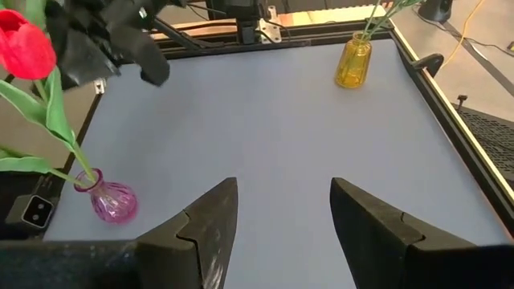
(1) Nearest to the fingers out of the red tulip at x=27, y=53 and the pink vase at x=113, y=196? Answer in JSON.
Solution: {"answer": "red tulip"}
